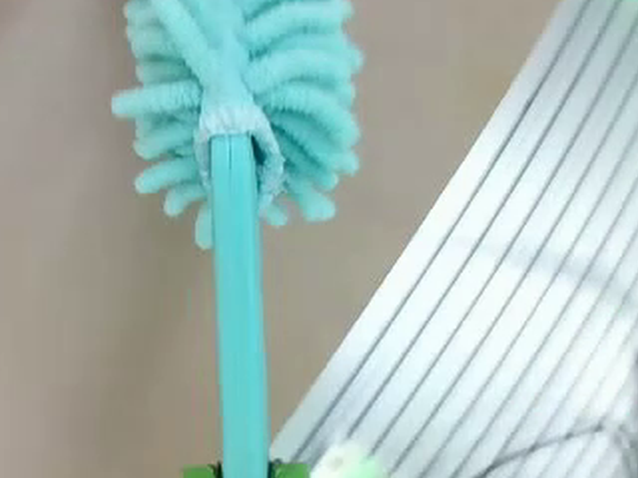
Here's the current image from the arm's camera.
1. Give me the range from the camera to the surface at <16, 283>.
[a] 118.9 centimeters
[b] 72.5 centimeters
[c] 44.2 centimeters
[c] 44.2 centimeters
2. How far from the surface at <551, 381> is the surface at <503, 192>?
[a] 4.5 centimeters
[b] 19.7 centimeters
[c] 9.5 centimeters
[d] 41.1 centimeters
[b] 19.7 centimeters
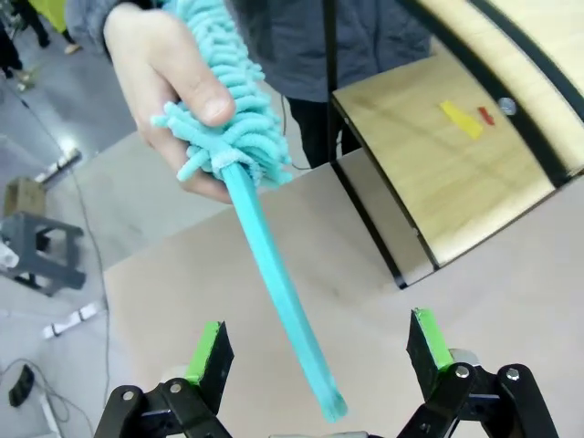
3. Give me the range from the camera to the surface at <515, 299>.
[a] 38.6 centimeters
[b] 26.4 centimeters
[a] 38.6 centimeters
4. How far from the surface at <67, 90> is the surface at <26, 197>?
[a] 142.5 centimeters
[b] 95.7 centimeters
[b] 95.7 centimeters
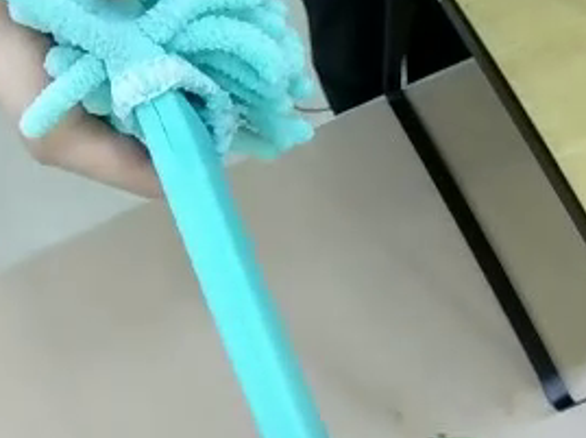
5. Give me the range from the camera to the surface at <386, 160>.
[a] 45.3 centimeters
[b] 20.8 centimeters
[a] 45.3 centimeters
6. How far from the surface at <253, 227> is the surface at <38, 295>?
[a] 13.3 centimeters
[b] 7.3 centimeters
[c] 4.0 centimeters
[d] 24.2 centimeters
[a] 13.3 centimeters
